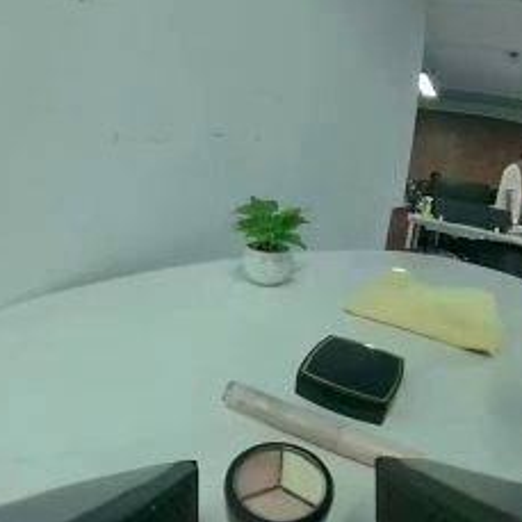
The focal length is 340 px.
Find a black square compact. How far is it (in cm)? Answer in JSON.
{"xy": [352, 377], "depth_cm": 22.3}
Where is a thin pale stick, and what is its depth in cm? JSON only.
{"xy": [306, 425], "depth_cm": 19.2}
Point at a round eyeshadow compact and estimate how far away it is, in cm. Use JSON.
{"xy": [276, 495], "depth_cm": 14.1}
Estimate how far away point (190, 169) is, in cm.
46.9
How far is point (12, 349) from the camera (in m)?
0.232
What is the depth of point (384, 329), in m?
0.337
